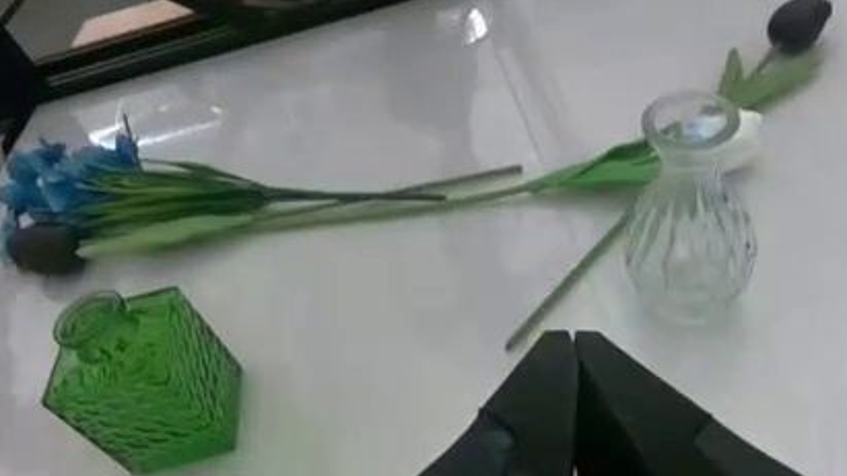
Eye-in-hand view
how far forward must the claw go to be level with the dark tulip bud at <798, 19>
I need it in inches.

14.8 inches.

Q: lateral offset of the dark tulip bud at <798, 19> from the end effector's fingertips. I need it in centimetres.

Right: 18.0 centimetres.

